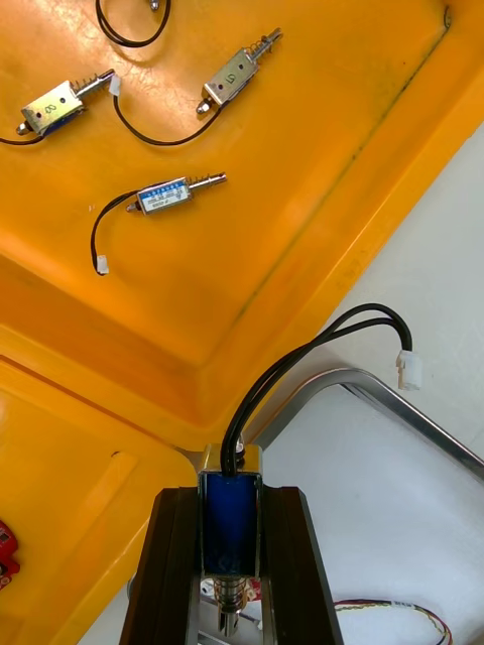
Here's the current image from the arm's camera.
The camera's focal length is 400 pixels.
Guess how far pixel (99, 183) is from the lens.
I'd say 23.4 cm.

Pixel (168, 167) is how far from the camera?
The camera is 23.6 cm from pixel (168, 167).

How far away does pixel (246, 527) sit from the point where this was shot?
Its depth is about 9.5 cm.

Distance of pixel (254, 43) from the lens?
About 22.0 cm from the camera.

Has pixel (362, 30) got more than 50 cm of space between it and the camera?
no

Depth reading at pixel (395, 39)?
Close to 22.9 cm.

